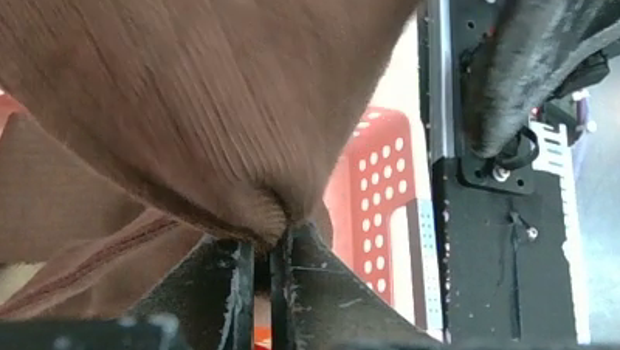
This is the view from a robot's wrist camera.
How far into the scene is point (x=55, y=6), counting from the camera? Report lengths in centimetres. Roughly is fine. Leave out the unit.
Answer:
10
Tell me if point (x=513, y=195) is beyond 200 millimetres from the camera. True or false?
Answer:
True
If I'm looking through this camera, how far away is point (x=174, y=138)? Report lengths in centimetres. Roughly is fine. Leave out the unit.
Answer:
10
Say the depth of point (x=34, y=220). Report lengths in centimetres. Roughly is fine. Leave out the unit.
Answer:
33
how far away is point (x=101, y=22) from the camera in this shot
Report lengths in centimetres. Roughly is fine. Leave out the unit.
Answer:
10
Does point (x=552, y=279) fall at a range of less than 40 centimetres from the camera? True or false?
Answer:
False
